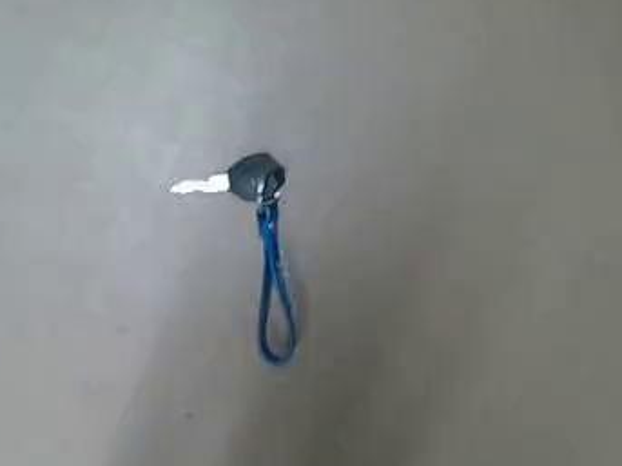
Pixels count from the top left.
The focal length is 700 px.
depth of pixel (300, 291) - 434 mm
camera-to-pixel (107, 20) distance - 408 mm
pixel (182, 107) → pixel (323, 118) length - 84 mm
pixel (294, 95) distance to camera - 426 mm
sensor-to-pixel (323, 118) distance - 430 mm
